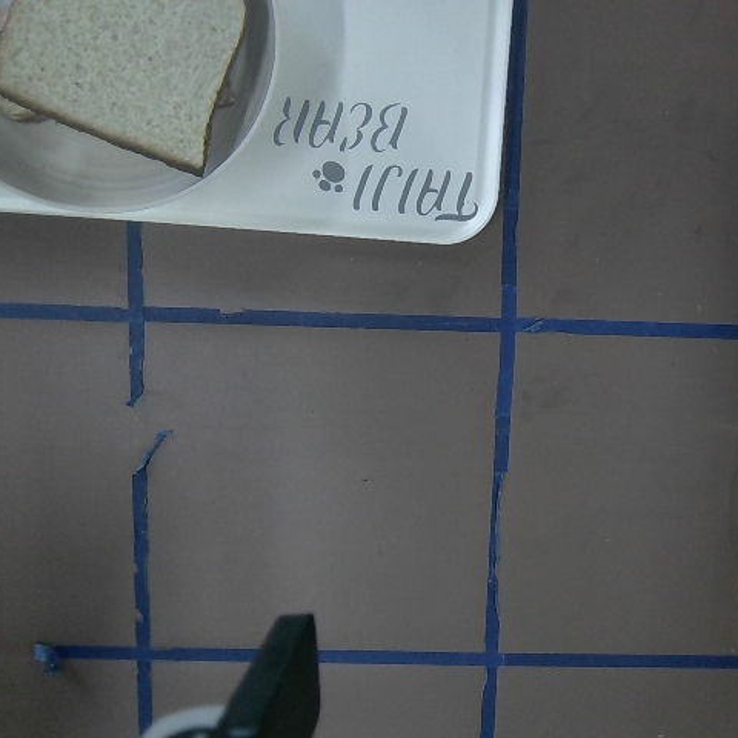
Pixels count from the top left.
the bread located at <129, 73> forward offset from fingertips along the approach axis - 264 mm
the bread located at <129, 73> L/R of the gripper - left
